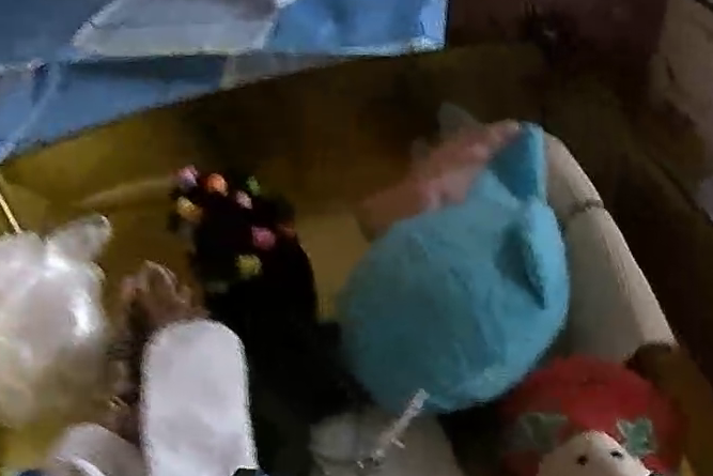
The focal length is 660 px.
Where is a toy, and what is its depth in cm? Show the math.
Position in the image: (455, 304)
Edge pixels: (356, 379), (557, 226)
Apparent span = sqrt((557 - 356)^2 + (379 - 226)^2) = 253 px
Actual span: about 7.1 cm
Depth = focal length * actual span / apparent span = 660 * 7.1 / 253 = 18.5 cm
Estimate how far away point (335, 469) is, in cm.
18.2
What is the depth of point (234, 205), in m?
0.241
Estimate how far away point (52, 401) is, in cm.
19.9
